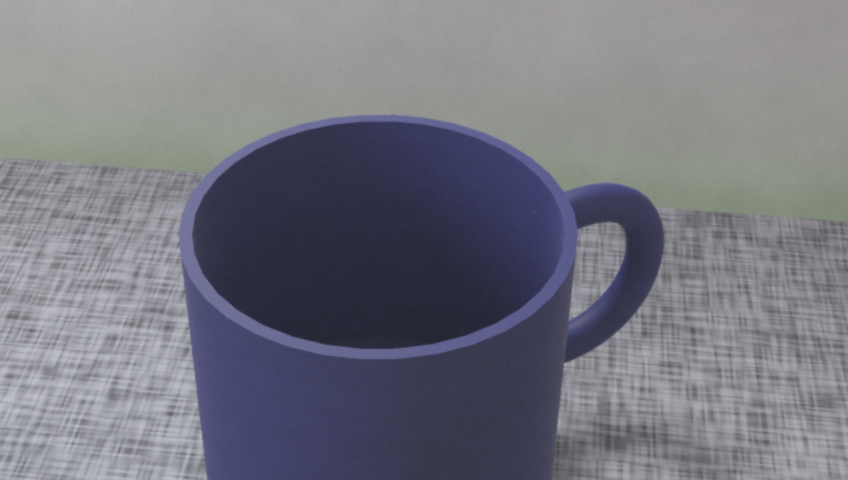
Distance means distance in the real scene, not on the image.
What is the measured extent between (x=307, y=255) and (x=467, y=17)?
0.130m

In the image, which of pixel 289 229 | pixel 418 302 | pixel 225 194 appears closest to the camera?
pixel 225 194

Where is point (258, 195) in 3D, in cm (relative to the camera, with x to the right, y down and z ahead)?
(-4.1, -1.1, 35.0)

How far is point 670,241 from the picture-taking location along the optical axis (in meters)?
0.445

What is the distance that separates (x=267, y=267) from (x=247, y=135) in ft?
0.488

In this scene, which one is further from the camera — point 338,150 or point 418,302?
point 418,302

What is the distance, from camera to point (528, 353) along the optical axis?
30.2 cm

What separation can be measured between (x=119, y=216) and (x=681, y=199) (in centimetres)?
19.8

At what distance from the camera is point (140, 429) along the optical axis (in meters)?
0.377

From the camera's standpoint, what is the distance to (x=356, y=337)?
1.301ft

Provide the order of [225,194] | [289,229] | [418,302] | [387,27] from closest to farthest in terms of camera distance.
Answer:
[225,194], [289,229], [418,302], [387,27]

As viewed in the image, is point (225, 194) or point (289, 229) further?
point (289, 229)

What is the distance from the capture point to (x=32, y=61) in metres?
0.496

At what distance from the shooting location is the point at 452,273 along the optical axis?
37.7 centimetres

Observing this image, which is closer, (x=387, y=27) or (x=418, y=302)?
(x=418, y=302)

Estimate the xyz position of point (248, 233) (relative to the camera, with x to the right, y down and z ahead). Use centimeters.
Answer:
(-4.4, -0.2, 35.3)

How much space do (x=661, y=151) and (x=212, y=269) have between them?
0.674ft

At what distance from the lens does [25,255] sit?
43.4cm

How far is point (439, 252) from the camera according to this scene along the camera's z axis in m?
0.375

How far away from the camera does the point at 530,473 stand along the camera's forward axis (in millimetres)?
332

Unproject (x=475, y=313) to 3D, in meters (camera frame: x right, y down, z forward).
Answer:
(0.014, 0.020, 0.381)

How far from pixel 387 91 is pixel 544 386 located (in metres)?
0.195

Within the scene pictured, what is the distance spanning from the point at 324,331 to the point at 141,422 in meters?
0.056
